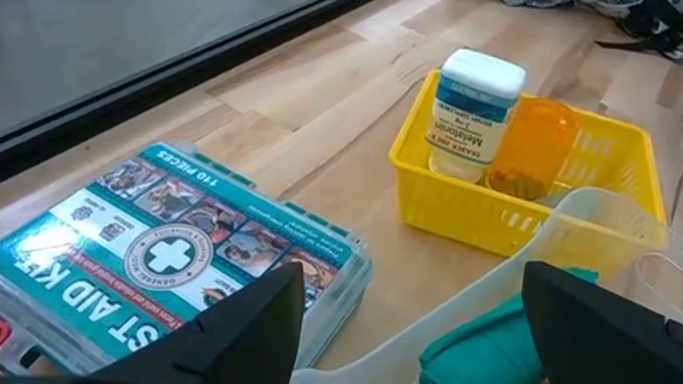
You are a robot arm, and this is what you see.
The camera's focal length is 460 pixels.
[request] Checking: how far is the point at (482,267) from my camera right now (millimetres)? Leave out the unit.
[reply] 270
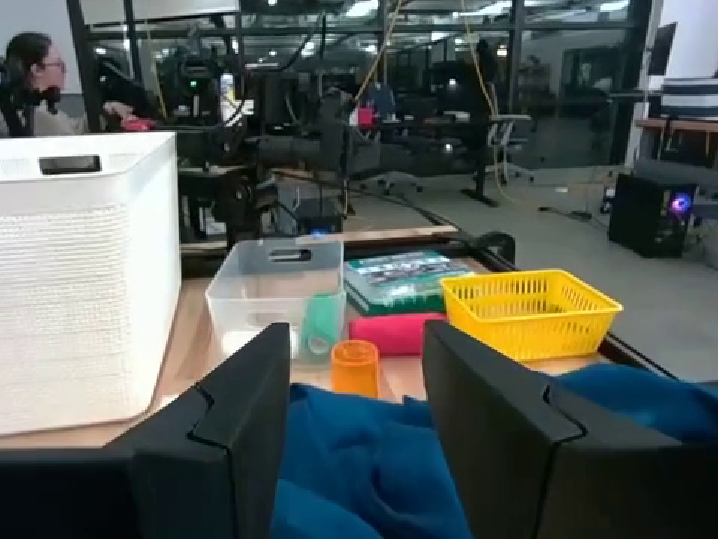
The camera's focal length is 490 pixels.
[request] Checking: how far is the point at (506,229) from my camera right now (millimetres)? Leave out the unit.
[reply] 3731
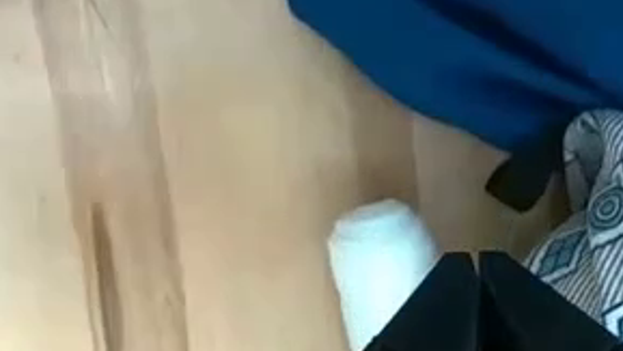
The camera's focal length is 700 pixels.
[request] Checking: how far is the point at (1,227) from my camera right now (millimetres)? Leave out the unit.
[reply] 205
